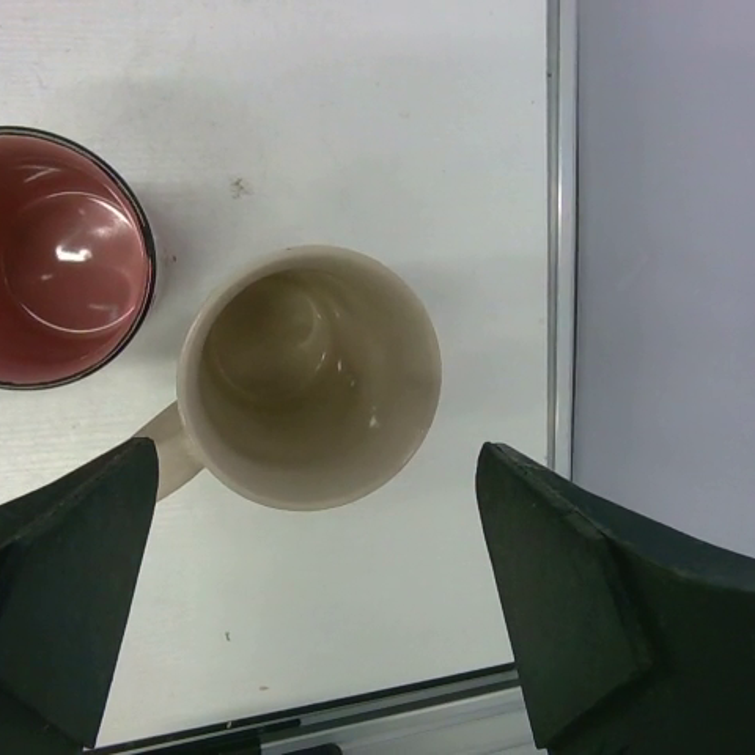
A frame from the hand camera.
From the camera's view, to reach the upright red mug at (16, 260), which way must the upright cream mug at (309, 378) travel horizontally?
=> Left.
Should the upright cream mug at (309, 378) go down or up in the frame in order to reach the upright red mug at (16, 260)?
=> Up.
